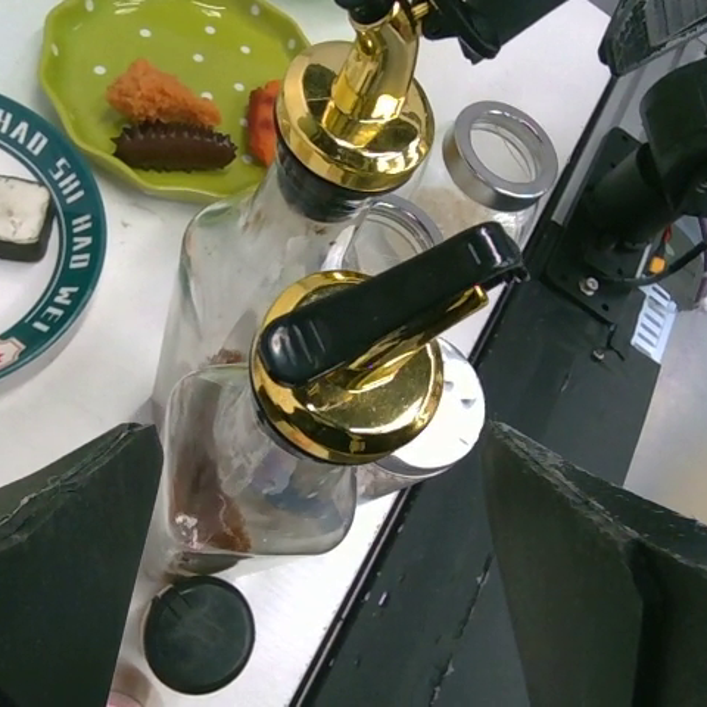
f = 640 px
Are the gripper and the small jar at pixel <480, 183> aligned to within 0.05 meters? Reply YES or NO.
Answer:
NO.
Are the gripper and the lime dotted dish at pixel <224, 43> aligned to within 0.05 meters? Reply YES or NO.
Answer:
NO.
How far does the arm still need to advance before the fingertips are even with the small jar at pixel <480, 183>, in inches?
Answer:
8.8 inches.
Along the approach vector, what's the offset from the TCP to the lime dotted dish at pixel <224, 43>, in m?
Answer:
0.390 meters.
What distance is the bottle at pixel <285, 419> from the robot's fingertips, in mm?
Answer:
41 millimeters.
